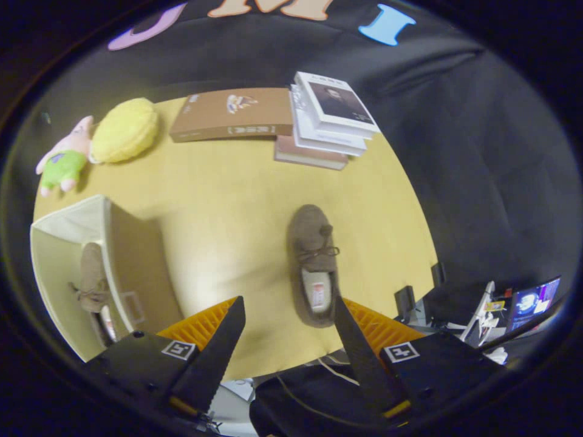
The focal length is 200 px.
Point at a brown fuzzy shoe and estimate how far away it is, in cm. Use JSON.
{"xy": [314, 249], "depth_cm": 29.7}
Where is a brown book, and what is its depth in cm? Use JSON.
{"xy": [242, 111], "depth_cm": 35.3}
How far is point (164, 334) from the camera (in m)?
0.07
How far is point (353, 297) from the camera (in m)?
0.37
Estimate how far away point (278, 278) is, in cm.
34.0
